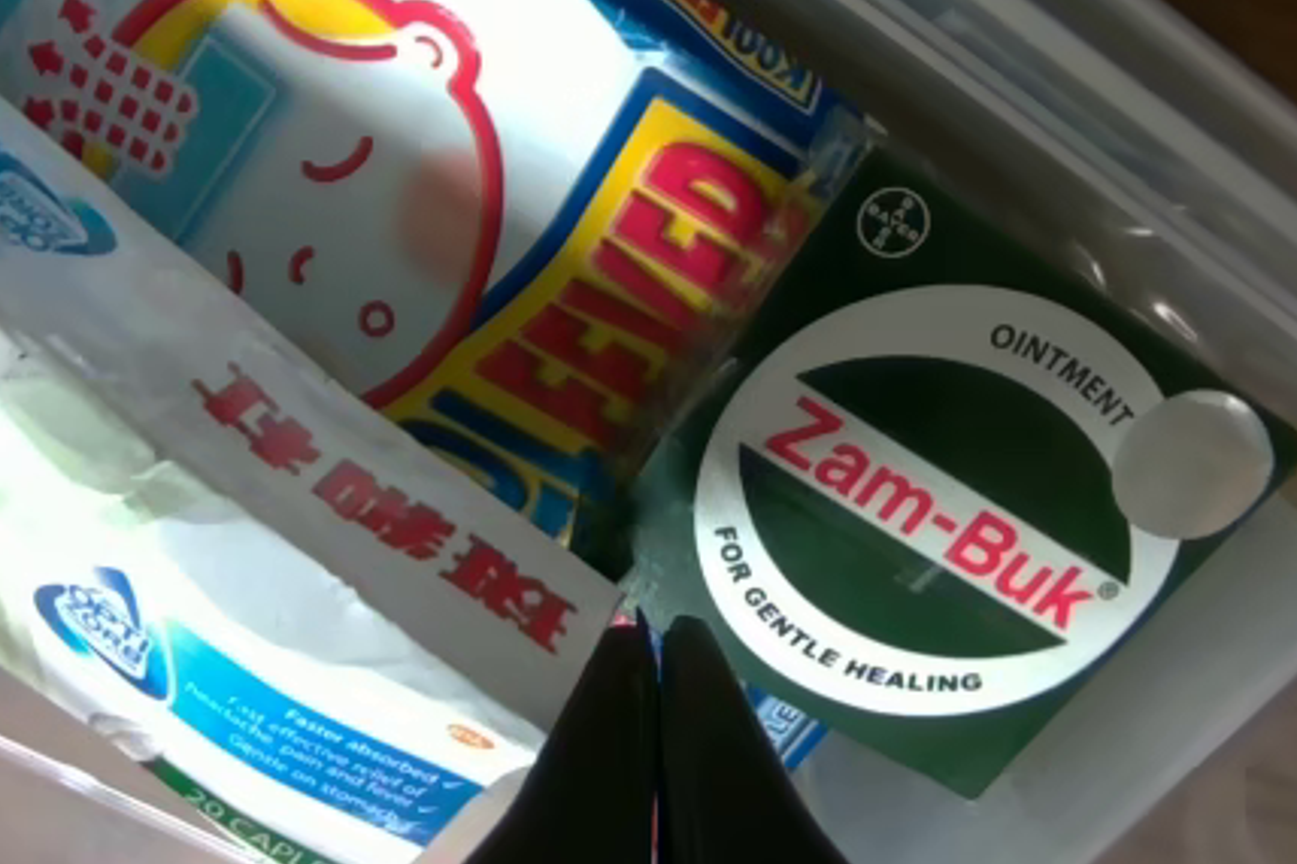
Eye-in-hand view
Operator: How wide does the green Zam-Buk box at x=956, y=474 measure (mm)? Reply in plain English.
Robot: Edge to edge, the green Zam-Buk box at x=956, y=474 spans 60 mm.
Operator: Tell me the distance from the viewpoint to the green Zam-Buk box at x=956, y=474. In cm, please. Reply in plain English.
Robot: The distance from the camera to the green Zam-Buk box at x=956, y=474 is 11.4 cm.
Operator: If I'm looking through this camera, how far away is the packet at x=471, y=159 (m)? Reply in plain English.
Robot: Relative to the camera, the packet at x=471, y=159 sits at a depth of 0.125 m.
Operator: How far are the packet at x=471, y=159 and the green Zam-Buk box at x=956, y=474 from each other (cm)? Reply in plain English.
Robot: Going straight from the packet at x=471, y=159 to the green Zam-Buk box at x=956, y=474 covers 7.1 cm.
